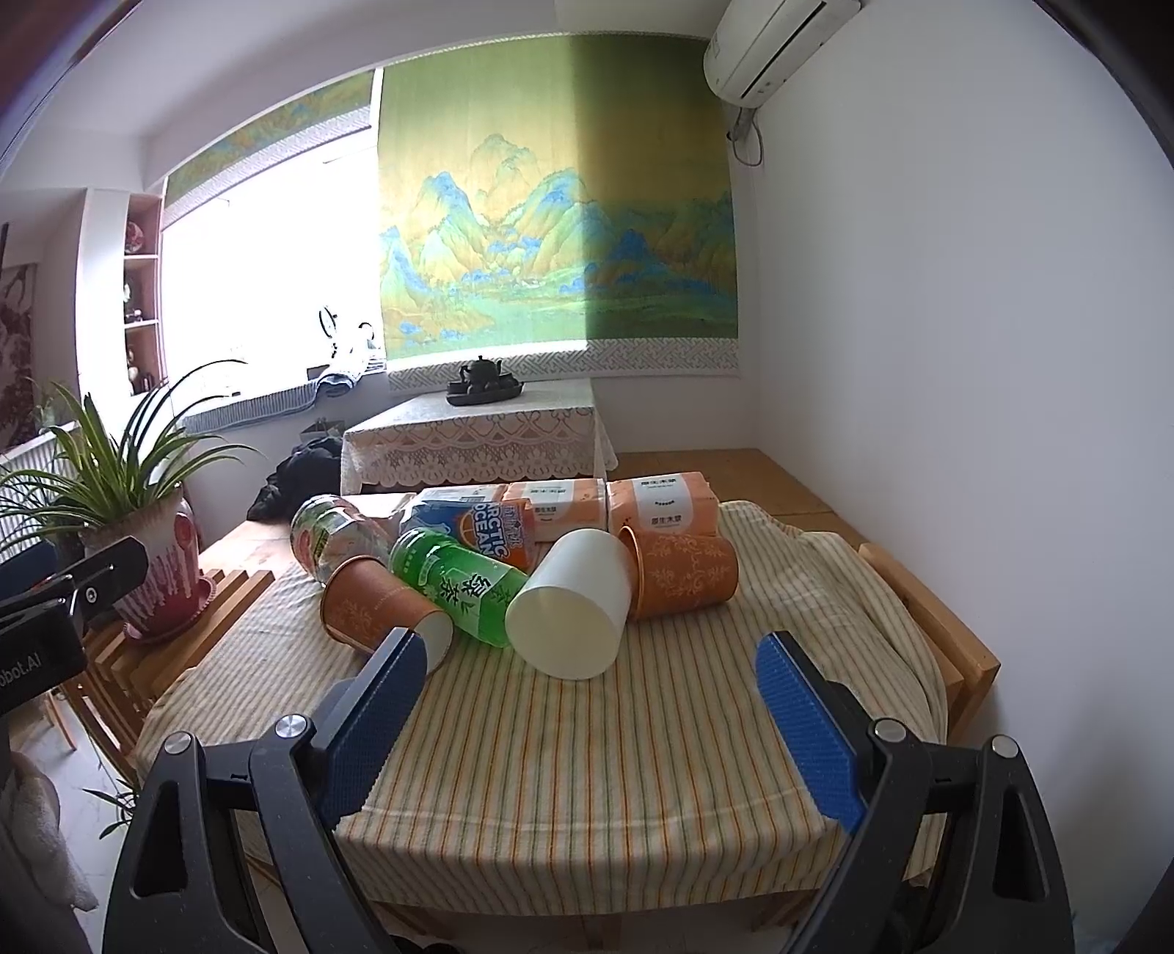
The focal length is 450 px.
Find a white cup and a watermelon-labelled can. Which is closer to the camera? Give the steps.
White cup: pixel (569, 613), depth ~ 26.6 cm
Watermelon-labelled can: pixel (331, 540), depth ~ 34.3 cm
Depths: 26.6 < 34.3
Closer: white cup
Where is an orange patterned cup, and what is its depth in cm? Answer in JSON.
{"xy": [679, 577], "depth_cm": 32.1}
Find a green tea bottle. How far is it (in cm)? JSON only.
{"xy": [456, 588], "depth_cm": 30.9}
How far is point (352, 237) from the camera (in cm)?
201.7
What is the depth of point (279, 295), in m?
2.11
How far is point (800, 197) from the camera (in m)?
1.11
